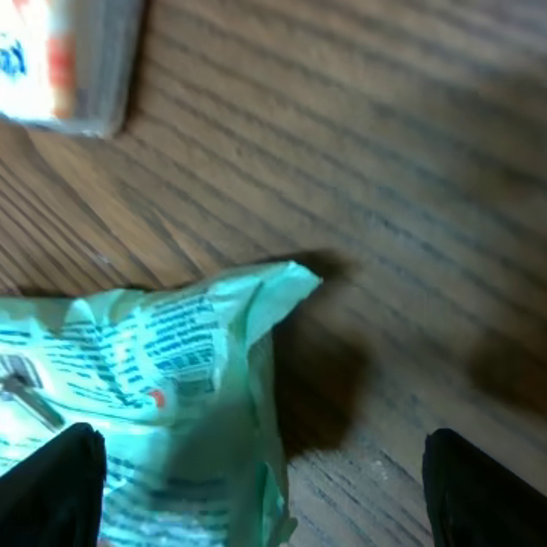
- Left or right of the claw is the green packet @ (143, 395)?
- left
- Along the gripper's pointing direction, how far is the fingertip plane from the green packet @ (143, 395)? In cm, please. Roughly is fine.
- 2 centimeters
